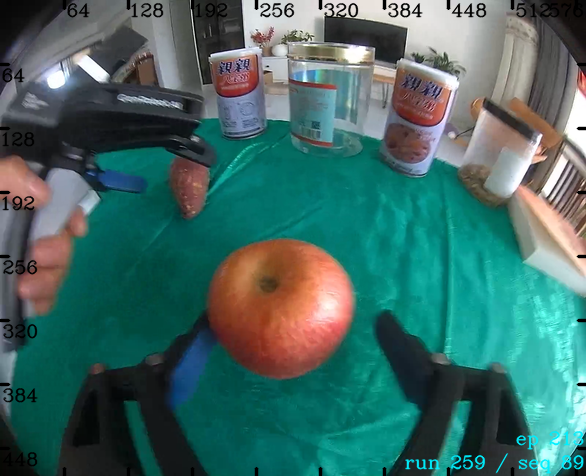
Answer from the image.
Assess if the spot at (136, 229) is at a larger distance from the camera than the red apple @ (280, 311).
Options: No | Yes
Yes
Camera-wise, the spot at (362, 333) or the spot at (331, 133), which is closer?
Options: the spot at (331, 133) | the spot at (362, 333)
the spot at (362, 333)
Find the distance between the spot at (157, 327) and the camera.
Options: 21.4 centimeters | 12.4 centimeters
12.4 centimeters
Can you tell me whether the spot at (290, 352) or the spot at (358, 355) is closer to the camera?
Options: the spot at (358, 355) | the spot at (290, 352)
the spot at (290, 352)
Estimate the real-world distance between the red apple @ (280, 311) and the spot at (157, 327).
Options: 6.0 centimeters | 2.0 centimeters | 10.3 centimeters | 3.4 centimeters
10.3 centimeters
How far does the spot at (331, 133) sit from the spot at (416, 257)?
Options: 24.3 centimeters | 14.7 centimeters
14.7 centimeters
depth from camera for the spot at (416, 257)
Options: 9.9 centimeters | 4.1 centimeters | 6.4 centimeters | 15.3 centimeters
15.3 centimeters
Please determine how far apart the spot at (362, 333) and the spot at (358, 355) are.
1.4 centimeters.
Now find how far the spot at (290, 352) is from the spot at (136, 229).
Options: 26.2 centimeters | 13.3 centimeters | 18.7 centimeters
18.7 centimeters
